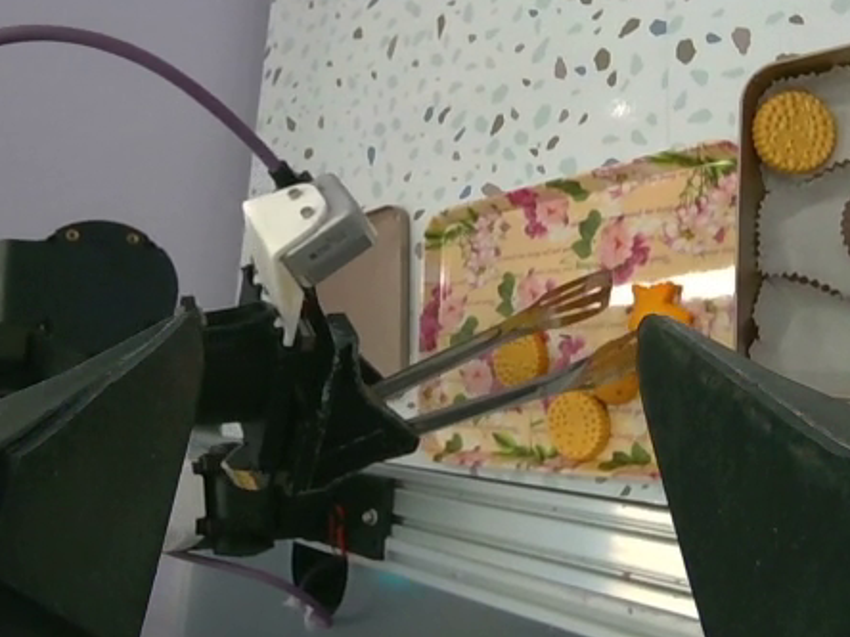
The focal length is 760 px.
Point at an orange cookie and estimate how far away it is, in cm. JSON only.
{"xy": [517, 360], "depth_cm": 56.8}
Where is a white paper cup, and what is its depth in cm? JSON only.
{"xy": [812, 341], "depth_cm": 41.7}
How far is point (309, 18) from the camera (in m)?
0.942
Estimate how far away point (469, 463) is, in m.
0.584
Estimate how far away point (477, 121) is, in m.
0.673
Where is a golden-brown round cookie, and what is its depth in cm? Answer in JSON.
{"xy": [795, 125], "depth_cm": 42.5}
